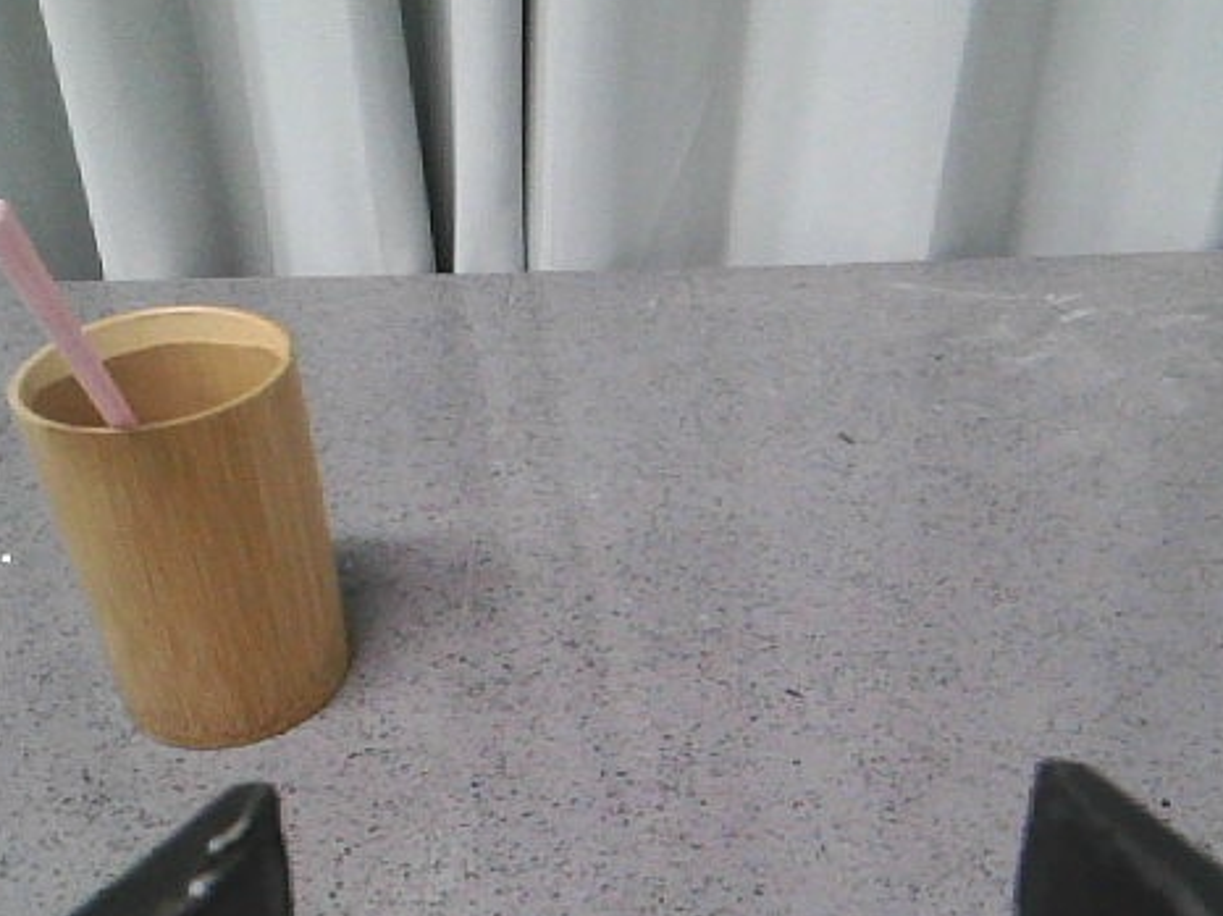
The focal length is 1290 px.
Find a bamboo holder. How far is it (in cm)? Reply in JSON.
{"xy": [190, 513], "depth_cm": 38.6}
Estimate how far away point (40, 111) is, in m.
0.72
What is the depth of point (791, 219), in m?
0.77
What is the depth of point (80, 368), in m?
0.35
